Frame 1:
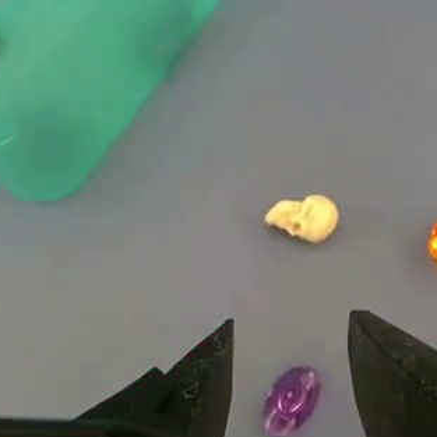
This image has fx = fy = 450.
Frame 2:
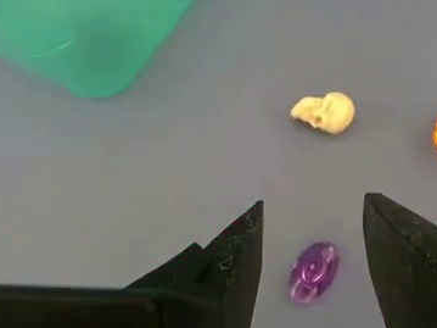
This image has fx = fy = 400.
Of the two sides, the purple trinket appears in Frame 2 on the right.
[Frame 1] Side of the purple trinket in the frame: right.
